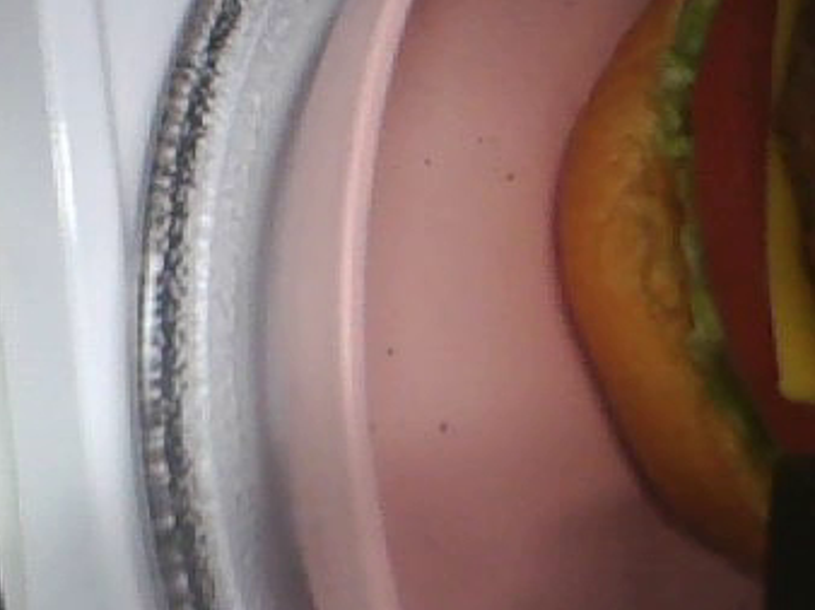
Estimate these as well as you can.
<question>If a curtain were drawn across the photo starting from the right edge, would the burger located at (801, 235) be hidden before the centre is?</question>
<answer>Yes.</answer>
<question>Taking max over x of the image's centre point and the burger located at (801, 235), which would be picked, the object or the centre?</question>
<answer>The object.</answer>
